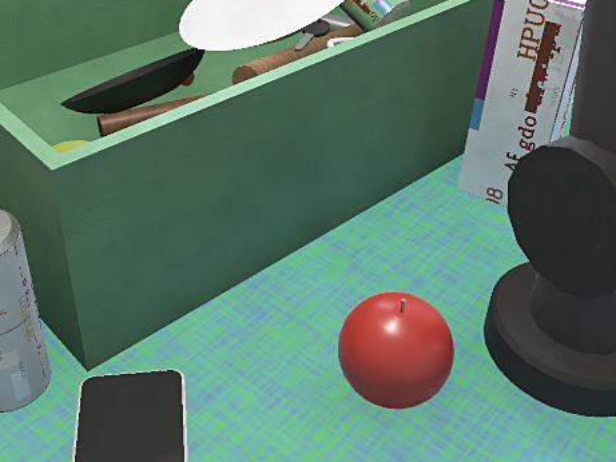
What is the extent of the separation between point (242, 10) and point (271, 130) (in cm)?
27.1

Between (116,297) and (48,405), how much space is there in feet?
0.27

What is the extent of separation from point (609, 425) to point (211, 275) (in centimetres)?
29.3

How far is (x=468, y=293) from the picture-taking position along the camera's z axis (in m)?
0.63

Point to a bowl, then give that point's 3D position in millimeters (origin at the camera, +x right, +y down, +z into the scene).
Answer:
(138, 86), at (-150, -128, 688)

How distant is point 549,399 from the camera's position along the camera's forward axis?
1.761 feet

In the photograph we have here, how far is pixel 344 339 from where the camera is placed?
516mm

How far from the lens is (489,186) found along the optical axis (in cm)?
71.0

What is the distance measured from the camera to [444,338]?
50.8 centimetres

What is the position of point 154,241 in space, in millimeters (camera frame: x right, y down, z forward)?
(-103, 7, 528)

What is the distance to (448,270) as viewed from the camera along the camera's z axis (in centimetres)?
64.5

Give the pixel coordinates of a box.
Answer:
[524,75]

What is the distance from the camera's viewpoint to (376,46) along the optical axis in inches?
23.25

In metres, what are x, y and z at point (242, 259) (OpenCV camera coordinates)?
(-0.050, 0.022, 0.608)

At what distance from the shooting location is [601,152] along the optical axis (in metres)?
0.45
